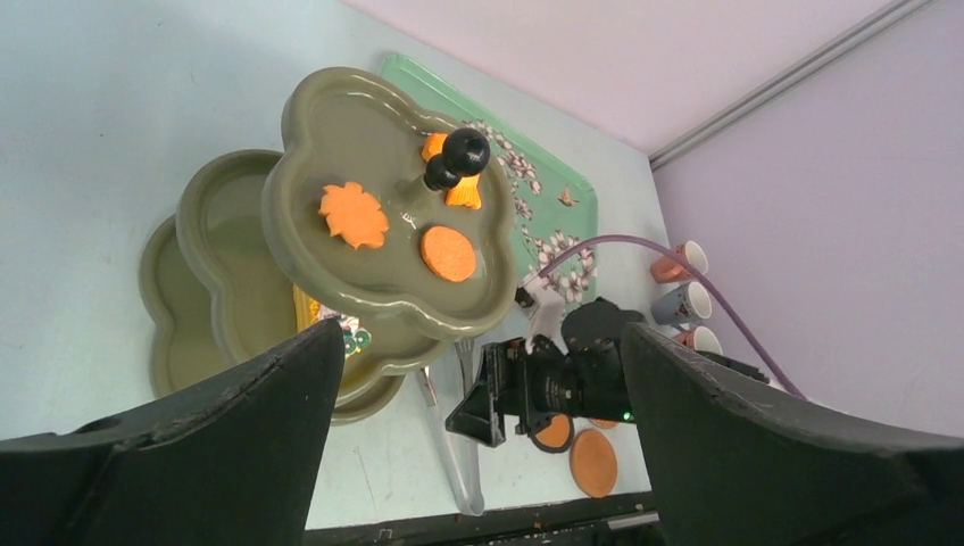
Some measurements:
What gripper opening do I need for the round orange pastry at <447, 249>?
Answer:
4 cm.
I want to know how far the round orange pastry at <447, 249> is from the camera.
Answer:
34 cm.
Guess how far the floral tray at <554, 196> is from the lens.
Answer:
86 cm.
